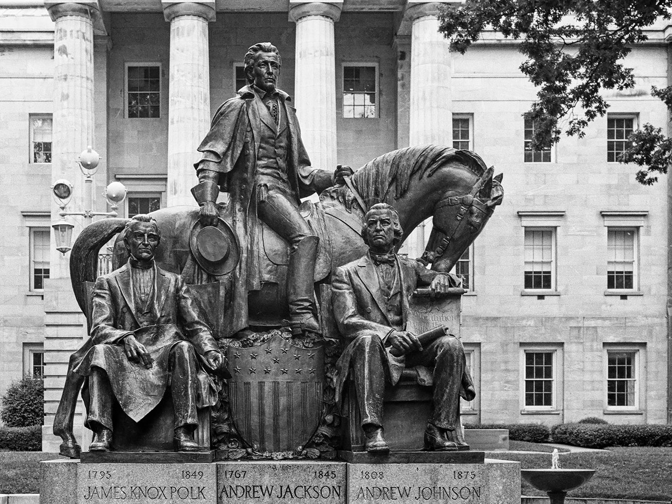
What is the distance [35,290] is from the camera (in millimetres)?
53594

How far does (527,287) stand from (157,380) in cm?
4331

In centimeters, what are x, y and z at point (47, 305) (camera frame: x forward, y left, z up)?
(4060, 906, -167)

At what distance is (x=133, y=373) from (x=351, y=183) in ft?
11.1

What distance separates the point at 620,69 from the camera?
27.0m

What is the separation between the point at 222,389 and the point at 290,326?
1054 mm

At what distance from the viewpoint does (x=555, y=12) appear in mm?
26465

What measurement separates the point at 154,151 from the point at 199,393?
4370 cm

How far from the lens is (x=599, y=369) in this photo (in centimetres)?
5231

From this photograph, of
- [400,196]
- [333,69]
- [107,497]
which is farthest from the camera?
[333,69]

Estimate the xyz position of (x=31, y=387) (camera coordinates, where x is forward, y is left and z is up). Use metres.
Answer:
(46.69, 11.02, -4.91)

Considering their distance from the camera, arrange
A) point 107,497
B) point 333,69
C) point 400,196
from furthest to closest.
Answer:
point 333,69 > point 400,196 > point 107,497

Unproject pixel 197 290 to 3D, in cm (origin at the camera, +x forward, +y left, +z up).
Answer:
(1264, 135, -37)

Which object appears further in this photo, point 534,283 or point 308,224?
point 534,283

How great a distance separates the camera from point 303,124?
158 feet

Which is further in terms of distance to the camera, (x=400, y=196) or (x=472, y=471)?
(x=400, y=196)

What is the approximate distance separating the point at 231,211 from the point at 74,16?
3889 centimetres

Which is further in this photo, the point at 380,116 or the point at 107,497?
the point at 380,116

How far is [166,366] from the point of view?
11.5m

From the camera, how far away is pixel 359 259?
12579mm

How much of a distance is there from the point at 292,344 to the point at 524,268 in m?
41.9

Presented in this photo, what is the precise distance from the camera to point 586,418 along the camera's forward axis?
50025 mm

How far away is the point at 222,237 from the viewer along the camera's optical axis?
42.1 ft
